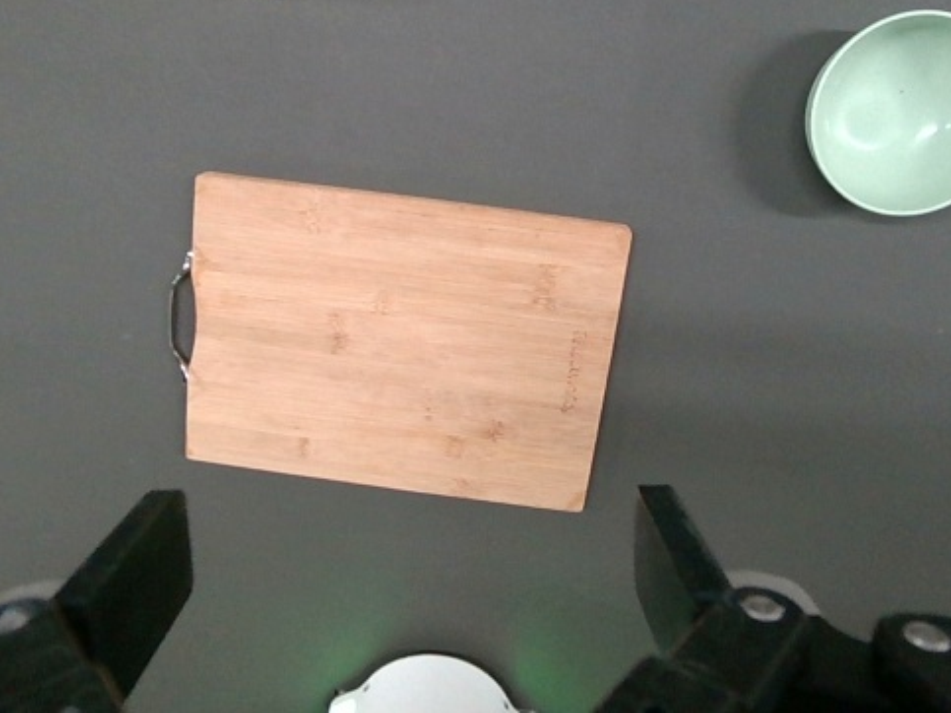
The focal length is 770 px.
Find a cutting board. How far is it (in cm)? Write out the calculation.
Location: (402, 343)
Endpoints: (198, 315), (608, 369)
Size in the image = sqrt((608 - 198)^2 + (369 - 315)^2) = 414 px
Actual size ≈ 32.3 cm
Depth = focal length * actual size / size in the image = 770 * 32.3 / 414 = 60.1 cm
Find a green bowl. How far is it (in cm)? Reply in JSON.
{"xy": [914, 103], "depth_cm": 54.2}
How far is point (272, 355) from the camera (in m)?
0.603
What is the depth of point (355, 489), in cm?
63.8
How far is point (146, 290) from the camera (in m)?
0.611
